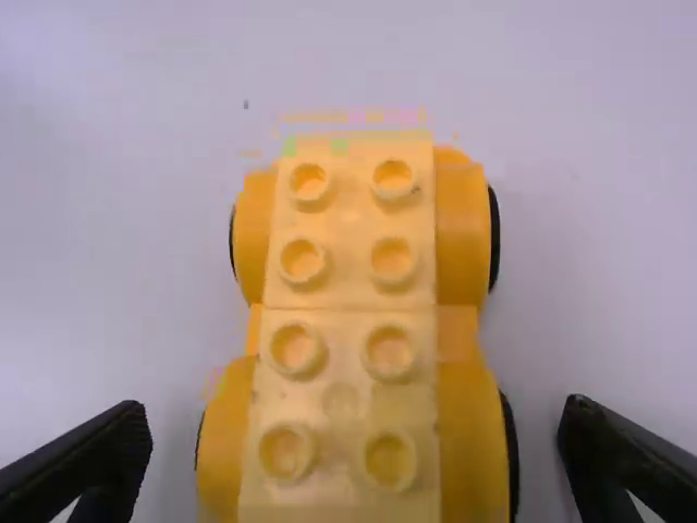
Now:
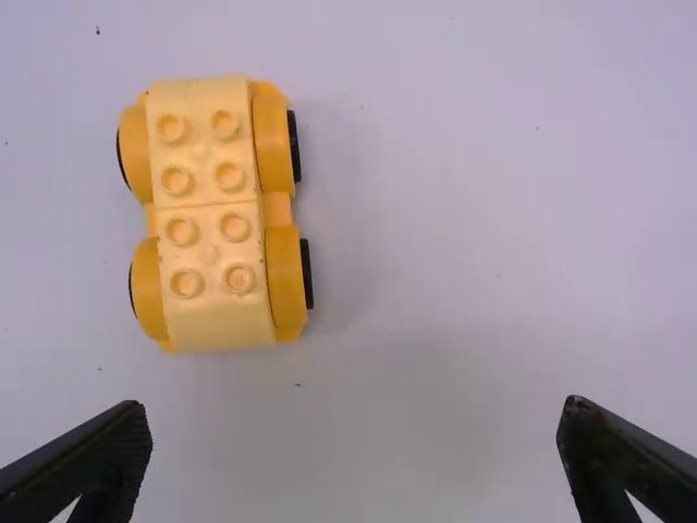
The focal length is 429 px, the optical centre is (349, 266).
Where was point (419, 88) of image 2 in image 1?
[677, 171]
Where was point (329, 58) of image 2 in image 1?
[531, 131]
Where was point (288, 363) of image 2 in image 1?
out of view
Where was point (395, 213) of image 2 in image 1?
[649, 361]
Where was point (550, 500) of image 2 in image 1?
out of view
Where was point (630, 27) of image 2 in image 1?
out of view
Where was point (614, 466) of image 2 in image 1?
on the gripper
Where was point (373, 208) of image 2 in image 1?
[606, 349]
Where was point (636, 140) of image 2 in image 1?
out of view
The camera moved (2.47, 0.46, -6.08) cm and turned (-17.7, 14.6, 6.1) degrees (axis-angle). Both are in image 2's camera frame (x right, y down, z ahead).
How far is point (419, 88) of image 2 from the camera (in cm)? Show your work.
Match in image 1: (677, 171)
Lens distortion: small
With the camera's turn undone = (677, 171) rotated by (17.7, -14.6, -6.1) degrees = (540, 13)
Parallax in x = 540 - 419 = 121 px
Pixels from centre = 540 - 349 = 191 px
Depth = (focal length · move right - pixels from centre · move ahead) / parallax = (429 · 2.47 - 191 · (-6.08)) / 121 = (1059.63 - (-1161.28)) / 121 = 2220.91 / 121 = 18.4 cm
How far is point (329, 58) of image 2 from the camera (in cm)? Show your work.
Match in image 1: (531, 131)
Lens distortion: small
With the camera's turn undone = (531, 131) rotated by (17.7, -14.6, -6.1) degrees = (407, -35)
Parallax in y = -35 - 58 = -93 px
Pixels from centre = -35 - 266 = -301 px
Depth = (focal length · move down - pixels from centre · move ahead) / parallax = (429 · 0.46 - (-301) · (-6.08)) / (-93) = (197.34 - 1830.08) / (-93) = -1632.74 / (-93) = 17.6 cm
